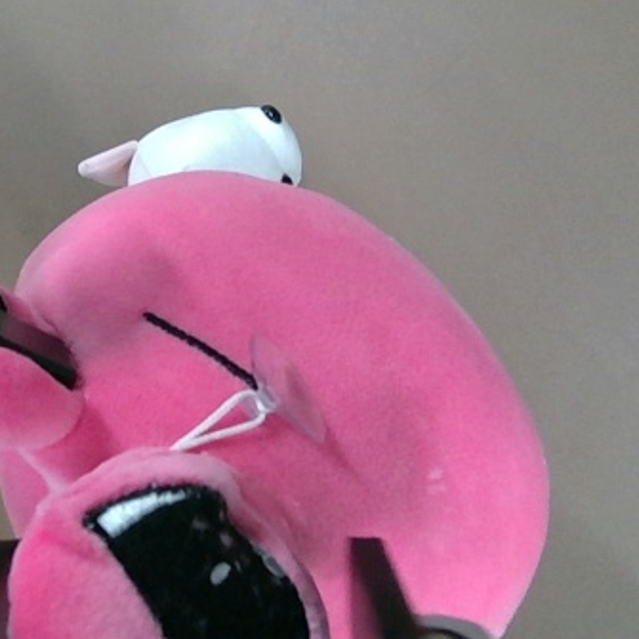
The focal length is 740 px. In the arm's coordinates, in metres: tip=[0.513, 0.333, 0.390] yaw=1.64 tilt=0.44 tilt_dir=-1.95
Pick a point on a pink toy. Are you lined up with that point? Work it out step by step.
Pink toy: at (182, 622)
Spot straight below the gripper: (186, 565)
Error right in the image ≈ 0.014 m
Error up in the image ≈ -0.001 m
Image right, in the arm's axes = (cos(yaw), sin(yaw)) = (cos(1.64), sin(1.64)) = (-0.069, 0.998)
Image up, in the arm's axes = (-sin(yaw), cos(yaw)) = (-0.998, -0.069)
Move = error right × image right + error up × image up = 0.014 × (-0.069, 0.998) + (-0.001) × (-0.998, -0.069) = (0.000, 0.014) m
Goal = tip + move = (0.513, 0.333) + (0.000, 0.014) = (0.513, 0.347) m
Distance to move = √(0.000² + 0.014²) = 0.014 m
Lined up (within 0.02 m)? 0.014 < 0.02, so yes
